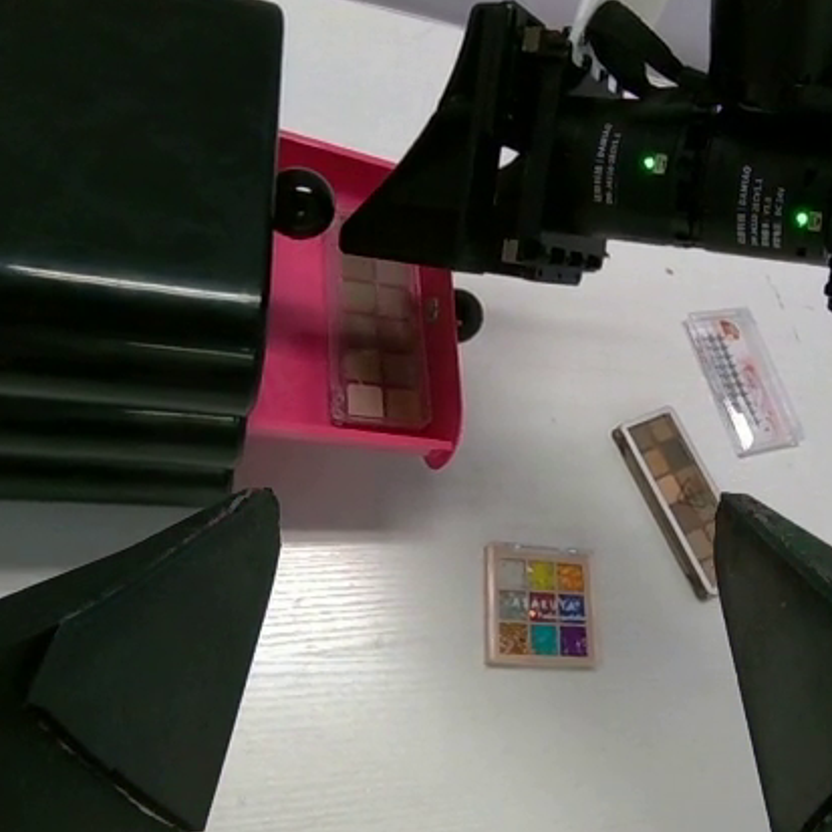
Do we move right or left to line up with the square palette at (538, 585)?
right

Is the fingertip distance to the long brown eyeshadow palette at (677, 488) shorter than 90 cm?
Yes

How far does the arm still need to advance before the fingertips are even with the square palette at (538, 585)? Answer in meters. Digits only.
0.145

